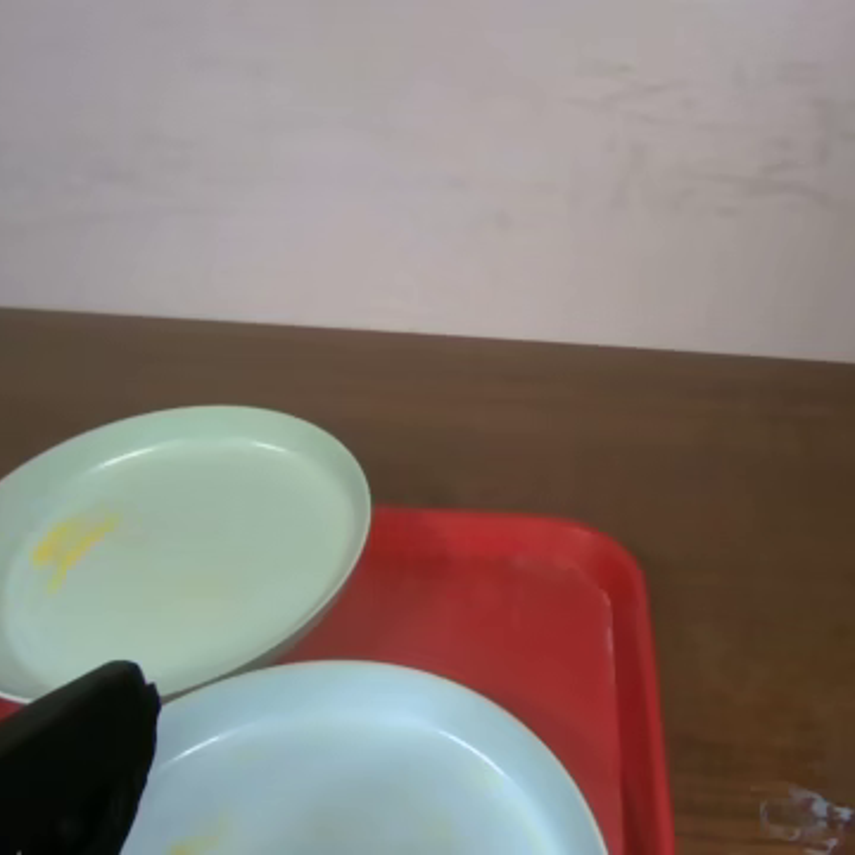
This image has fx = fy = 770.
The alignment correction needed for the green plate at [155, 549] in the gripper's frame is 172 mm left and 133 mm down.
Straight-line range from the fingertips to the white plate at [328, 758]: 205 mm.
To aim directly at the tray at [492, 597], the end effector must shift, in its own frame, down.
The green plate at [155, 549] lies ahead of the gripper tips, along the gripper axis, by 233 mm.
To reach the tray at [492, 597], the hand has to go left.
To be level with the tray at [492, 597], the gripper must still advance 216 mm.
